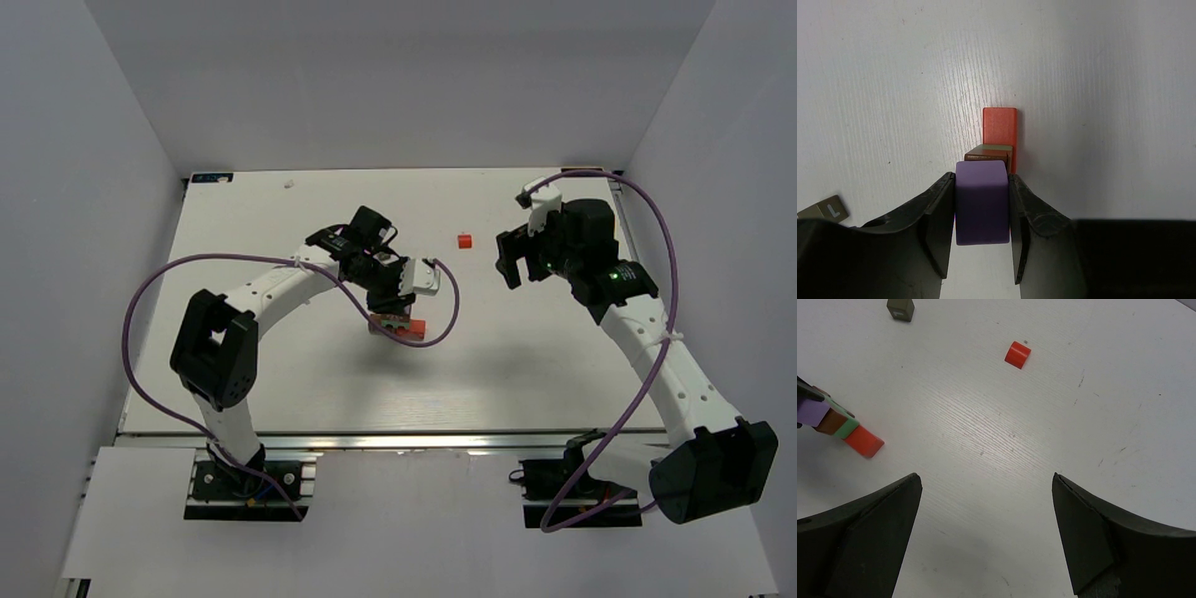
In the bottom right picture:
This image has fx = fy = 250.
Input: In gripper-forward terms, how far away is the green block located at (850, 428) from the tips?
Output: about 0.147m
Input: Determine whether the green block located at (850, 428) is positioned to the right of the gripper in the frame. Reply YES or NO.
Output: NO
